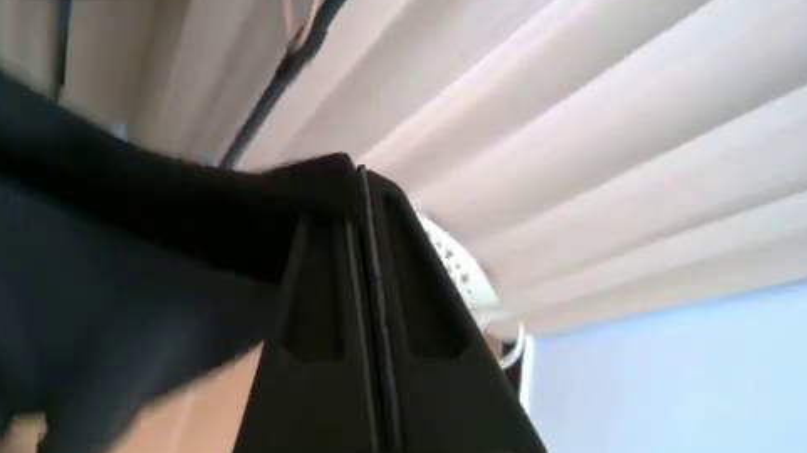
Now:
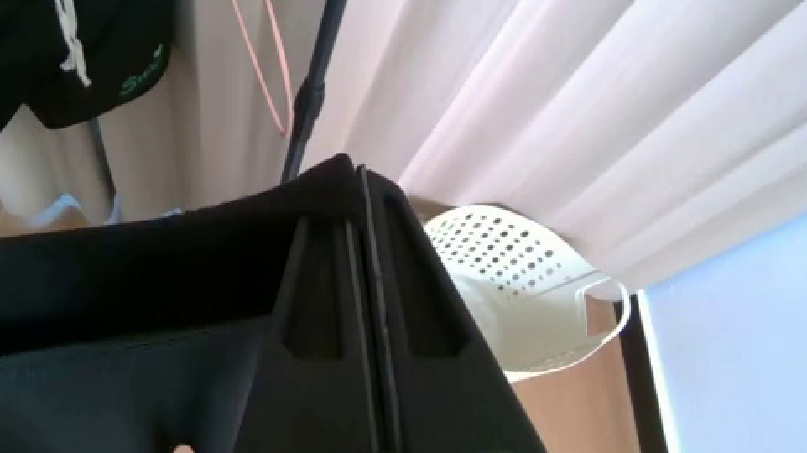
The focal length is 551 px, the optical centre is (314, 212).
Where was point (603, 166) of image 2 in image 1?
[541, 209]
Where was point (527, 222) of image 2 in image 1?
[453, 243]
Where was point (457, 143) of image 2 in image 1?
[418, 145]
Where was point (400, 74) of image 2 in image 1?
[390, 59]
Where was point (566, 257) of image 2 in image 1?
[478, 285]
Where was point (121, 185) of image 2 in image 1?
[71, 83]
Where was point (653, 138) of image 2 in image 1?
[593, 196]
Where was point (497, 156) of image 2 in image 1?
[451, 170]
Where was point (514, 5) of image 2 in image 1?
[520, 25]
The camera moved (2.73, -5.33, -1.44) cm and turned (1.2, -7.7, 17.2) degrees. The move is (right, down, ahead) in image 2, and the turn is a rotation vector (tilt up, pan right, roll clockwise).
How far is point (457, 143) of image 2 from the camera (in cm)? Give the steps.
In image 1: (418, 145)
Lens distortion: small
Corrected for the turn = (418, 145) rotated by (-1.2, 7.7, -17.2) degrees = (472, 115)
Shift in y = 115 - 143 = -28 px
Pixels from centre = 115 - 212 = -97 px
Depth = (focal length × move down - pixels from centre × move ahead) / shift = (551 × (-5.33) - (-97) × (-1.44)) / (-28) = (-2936.83 - 139.68) / (-28) = -3076.51 / (-28) = 109.9 cm
